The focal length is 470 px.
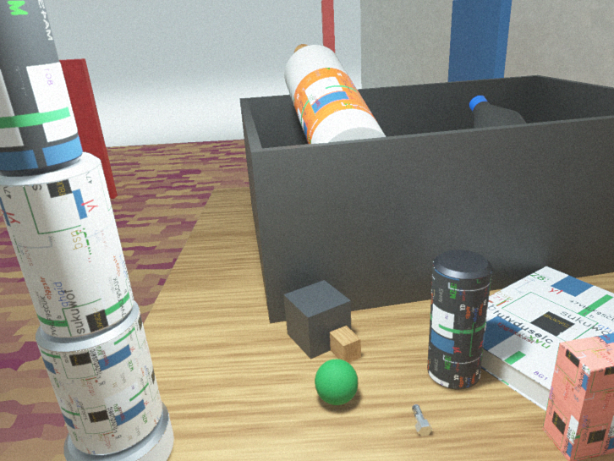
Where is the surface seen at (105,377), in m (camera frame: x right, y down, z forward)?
(-0.149, 0.109, 0.351)

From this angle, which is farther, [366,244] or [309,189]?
[366,244]

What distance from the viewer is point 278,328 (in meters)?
0.58

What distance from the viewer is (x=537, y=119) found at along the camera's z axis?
0.93 metres

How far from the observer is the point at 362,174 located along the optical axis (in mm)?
530

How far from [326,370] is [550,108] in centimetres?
73.2

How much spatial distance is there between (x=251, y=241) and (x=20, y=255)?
506 mm

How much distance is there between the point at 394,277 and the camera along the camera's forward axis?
1.947ft

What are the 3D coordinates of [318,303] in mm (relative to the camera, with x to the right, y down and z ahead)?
(13, 81, 525)

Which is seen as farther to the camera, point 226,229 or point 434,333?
point 226,229

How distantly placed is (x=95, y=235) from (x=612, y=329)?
51.3 centimetres

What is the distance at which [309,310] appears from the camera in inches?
20.17

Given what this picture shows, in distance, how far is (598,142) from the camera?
22.17 inches

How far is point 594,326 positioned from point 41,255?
20.88 inches

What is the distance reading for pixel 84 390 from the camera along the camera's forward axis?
0.35 m

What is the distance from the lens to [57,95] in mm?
289

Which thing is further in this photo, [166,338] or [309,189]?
[166,338]
